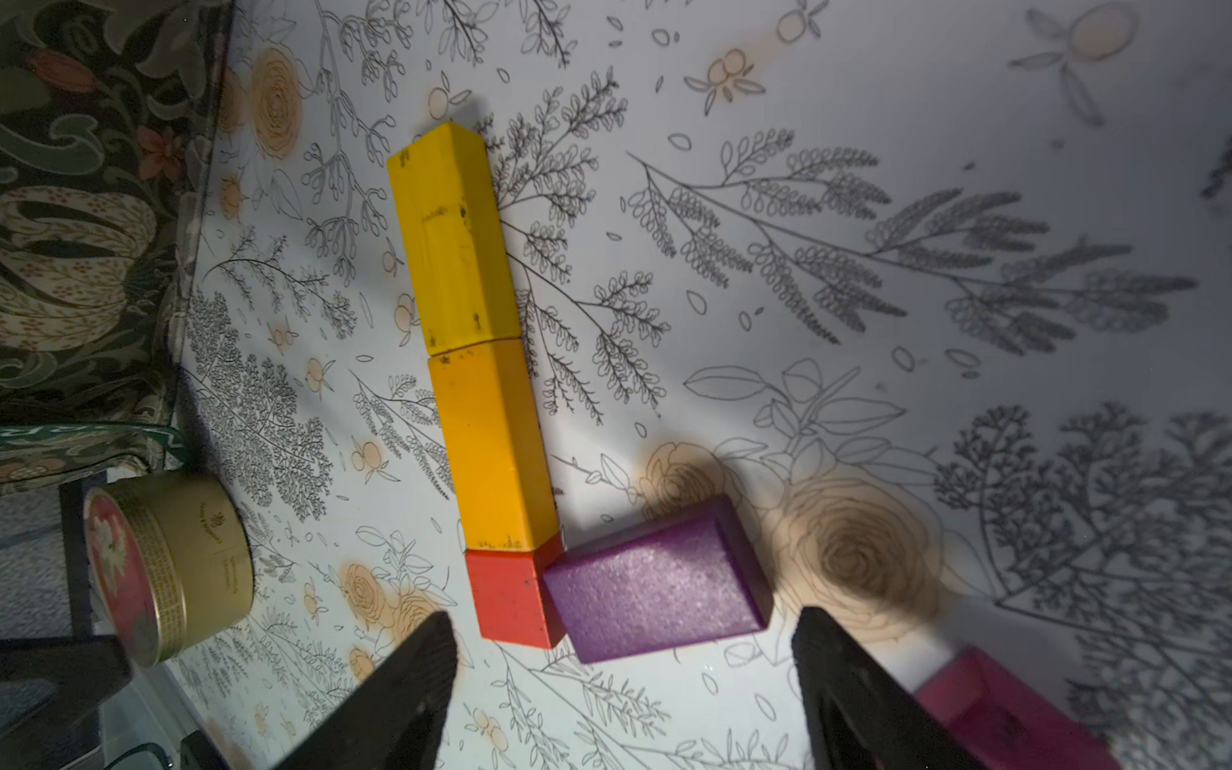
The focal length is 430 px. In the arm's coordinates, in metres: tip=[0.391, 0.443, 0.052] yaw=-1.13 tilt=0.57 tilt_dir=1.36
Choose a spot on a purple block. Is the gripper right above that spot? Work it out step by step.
Purple block: pixel (659, 586)
Where the gripper would land: (658, 587)
Gap right in the picture: about 0.000 m
Gap up in the picture: about 0.001 m
Picture right, in the arm's axes = (cos(yaw), sin(yaw)) = (cos(-1.13), sin(-1.13)) = (0.427, -0.904)
Picture up, in the arm's axes = (-sin(yaw), cos(yaw)) = (0.904, 0.427)
Move = gap right * picture right + gap up * picture up = 0.000 * (0.427, -0.904) + 0.001 * (0.904, 0.427) = (0.001, 0.000) m
Target = tip + move = (0.391, 0.443) + (0.001, 0.000) = (0.392, 0.443) m
Distance to move = sqrt(0.001^2 + 0.000^2) = 0.001 m
Lined up (within 0.02 m)? 0.001 < 0.02, so yes
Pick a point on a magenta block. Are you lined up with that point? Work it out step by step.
Magenta block: pixel (1000, 713)
Where the gripper would land: (658, 587)
Gap right in the picture: about 0.071 m
Gap up in the picture: about -0.005 m
Picture right, in the arm's axes = (cos(yaw), sin(yaw)) = (cos(-1.13), sin(-1.13)) = (0.427, -0.904)
Picture up, in the arm's axes = (-sin(yaw), cos(yaw)) = (0.904, 0.427)
Move = gap right * picture right + gap up * picture up = 0.071 * (0.427, -0.904) + (-0.005) * (0.904, 0.427) = (0.026, -0.066) m
Target = tip + move = (0.391, 0.443) + (0.026, -0.066) = (0.417, 0.377) m
Distance to move = sqrt(0.026^2 + (-0.066)^2) = 0.071 m
Lined up (within 0.02 m)? 0.071 >= 0.02, so no
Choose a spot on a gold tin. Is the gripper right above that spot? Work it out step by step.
Gold tin: pixel (167, 566)
Where the gripper would land: (658, 587)
Gap right in the picture: about -0.262 m
Gap up in the picture: about -0.052 m (measured parallel to the ground, though from here the point appears above the landing spot)
Picture right, in the arm's axes = (cos(yaw), sin(yaw)) = (cos(-1.13), sin(-1.13)) = (0.427, -0.904)
Picture up, in the arm's axes = (-sin(yaw), cos(yaw)) = (0.904, 0.427)
Move = gap right * picture right + gap up * picture up = -0.262 * (0.427, -0.904) + (-0.052) * (0.904, 0.427) = (-0.159, 0.215) m
Target = tip + move = (0.391, 0.443) + (-0.159, 0.215) = (0.232, 0.658) m
Distance to move = sqrt((-0.159)^2 + 0.215^2) = 0.267 m
Lined up (within 0.02 m)? 0.267 >= 0.02, so no
